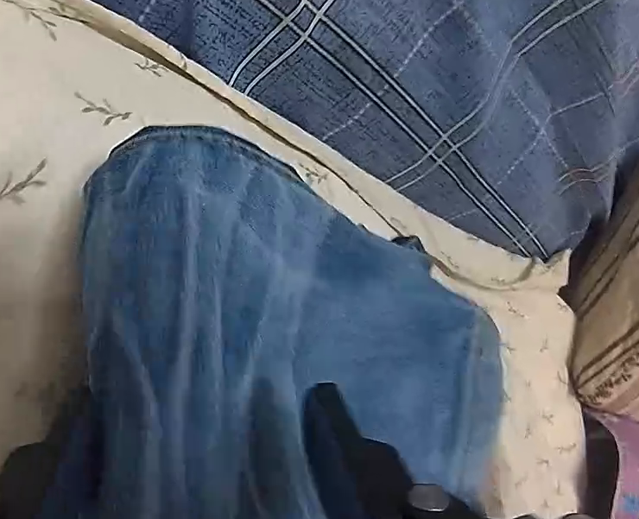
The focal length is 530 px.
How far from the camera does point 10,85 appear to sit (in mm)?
167

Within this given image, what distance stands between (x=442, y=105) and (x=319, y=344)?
260 mm

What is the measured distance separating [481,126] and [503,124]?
2.4cm

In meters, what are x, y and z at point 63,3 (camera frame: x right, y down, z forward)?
(-0.109, -0.116, 0.200)

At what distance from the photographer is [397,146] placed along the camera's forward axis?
372 mm

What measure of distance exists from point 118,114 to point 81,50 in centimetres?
3.4

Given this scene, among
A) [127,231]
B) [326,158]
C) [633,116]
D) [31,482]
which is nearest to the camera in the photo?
[31,482]

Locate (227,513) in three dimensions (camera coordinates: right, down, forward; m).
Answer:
(-0.017, 0.054, 0.104)

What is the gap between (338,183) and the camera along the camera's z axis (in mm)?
343

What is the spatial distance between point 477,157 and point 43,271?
1.106 feet

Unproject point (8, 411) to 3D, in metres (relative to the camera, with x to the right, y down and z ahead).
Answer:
(-0.089, 0.046, 0.133)

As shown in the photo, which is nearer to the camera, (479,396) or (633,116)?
(479,396)

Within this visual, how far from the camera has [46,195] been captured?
17.0cm

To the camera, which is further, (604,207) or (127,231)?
(604,207)

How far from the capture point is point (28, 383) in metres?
0.142

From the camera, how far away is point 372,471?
0.092m

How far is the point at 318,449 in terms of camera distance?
0.106m

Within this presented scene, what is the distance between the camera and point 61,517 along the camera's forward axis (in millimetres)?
77

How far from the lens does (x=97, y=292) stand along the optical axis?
0.121 metres

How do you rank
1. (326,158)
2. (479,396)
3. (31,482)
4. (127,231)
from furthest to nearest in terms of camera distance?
(326,158) > (479,396) > (127,231) > (31,482)

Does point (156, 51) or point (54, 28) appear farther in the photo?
point (156, 51)

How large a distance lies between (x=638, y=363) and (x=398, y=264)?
45.2 centimetres

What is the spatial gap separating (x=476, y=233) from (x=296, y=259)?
0.342m
